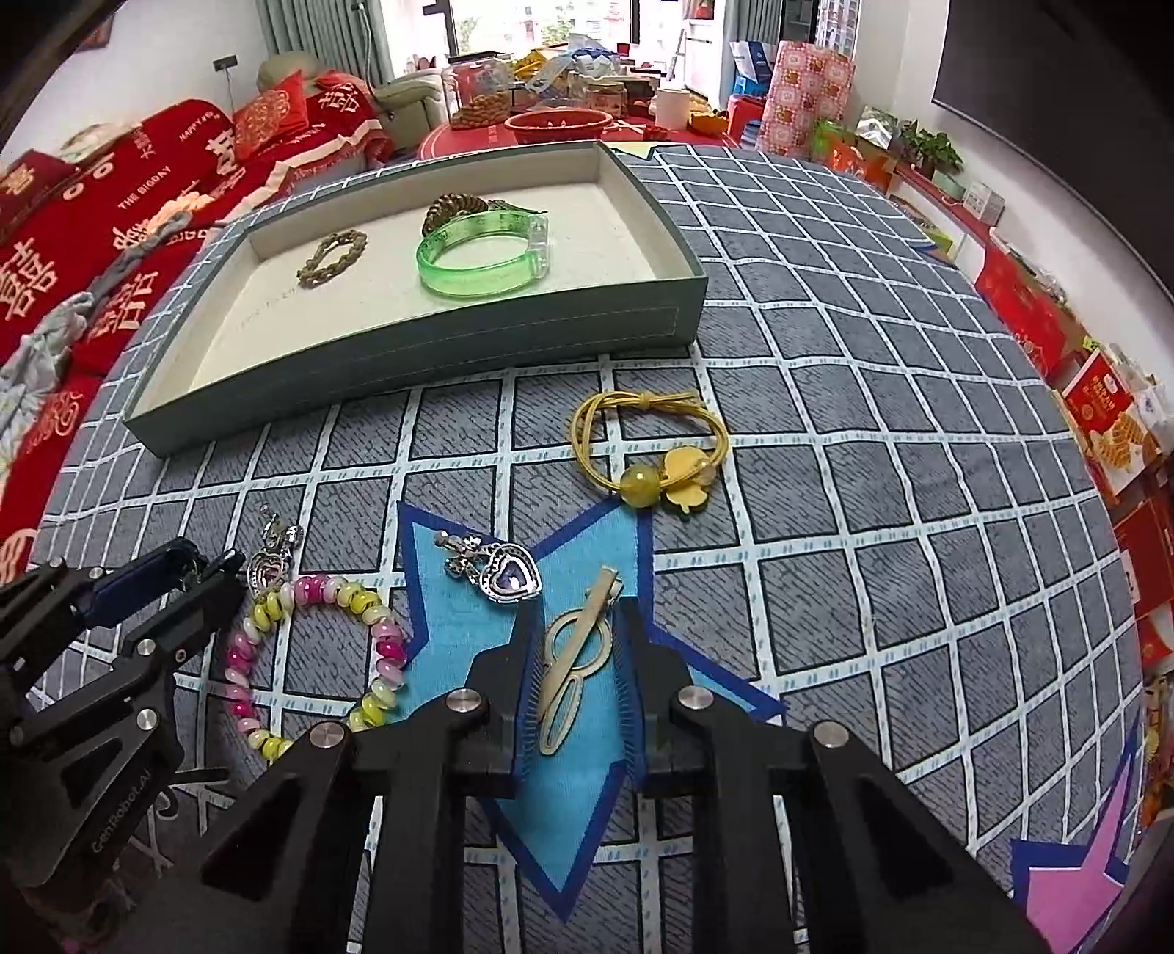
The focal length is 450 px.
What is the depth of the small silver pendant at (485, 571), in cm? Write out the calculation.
Actual size ~ 1.6 cm
Opposite edges: (481, 592), (492, 543)
Size in pixels = sqrt((492 - 481)**2 + (592 - 543)**2) = 50 px
Distance from the camera = focal length * actual size / size in pixels = 450 * 1.6 / 50 = 14.4 cm
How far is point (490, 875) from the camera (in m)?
0.092
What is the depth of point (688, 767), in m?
0.066
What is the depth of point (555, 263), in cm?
21.6
